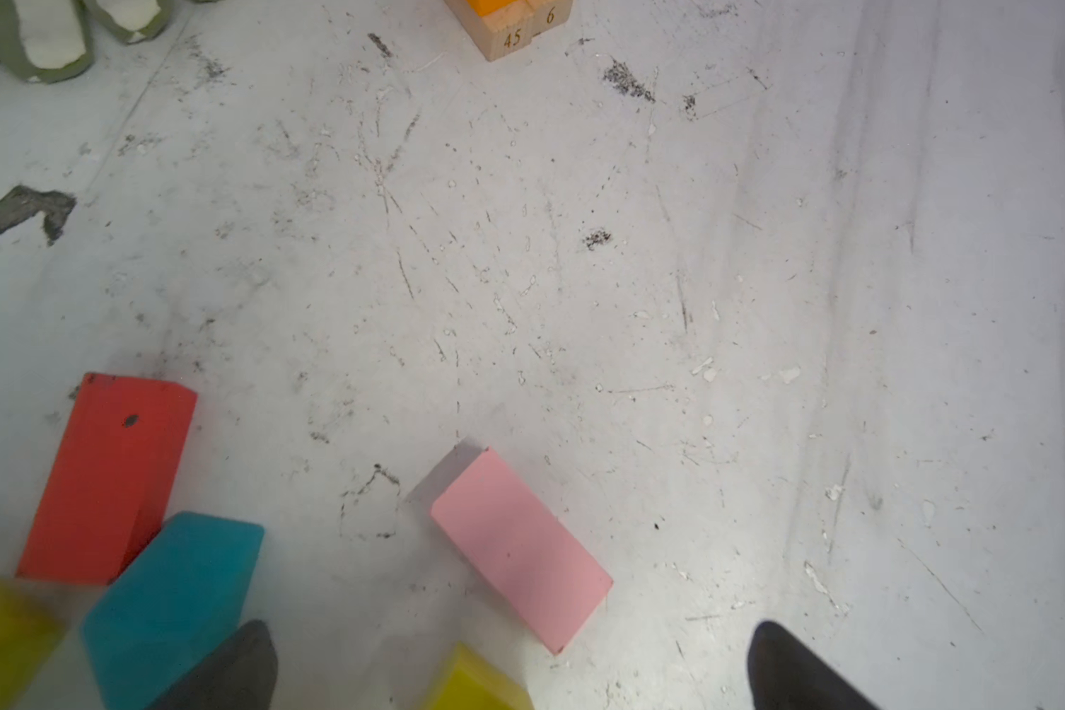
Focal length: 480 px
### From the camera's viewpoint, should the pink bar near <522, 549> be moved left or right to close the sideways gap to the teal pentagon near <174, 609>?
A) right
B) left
B

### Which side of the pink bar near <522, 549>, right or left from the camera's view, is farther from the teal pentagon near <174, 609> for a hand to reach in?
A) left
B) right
B

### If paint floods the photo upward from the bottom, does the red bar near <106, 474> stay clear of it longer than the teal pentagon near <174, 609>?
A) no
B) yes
B

